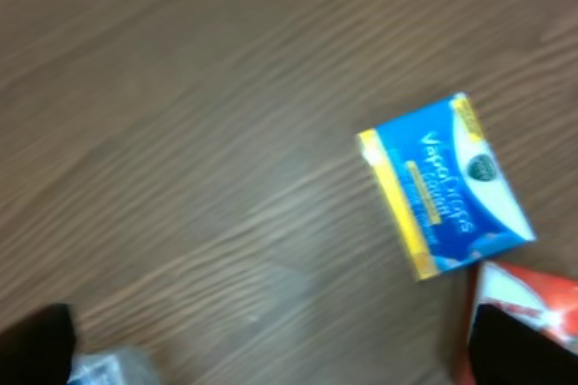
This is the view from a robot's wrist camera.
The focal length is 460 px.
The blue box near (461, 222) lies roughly 256 mm from the fingertips.
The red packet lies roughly 277 mm from the fingertips.
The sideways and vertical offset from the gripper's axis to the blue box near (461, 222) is 133 mm right and 96 mm down.
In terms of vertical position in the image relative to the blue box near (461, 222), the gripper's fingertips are further down.
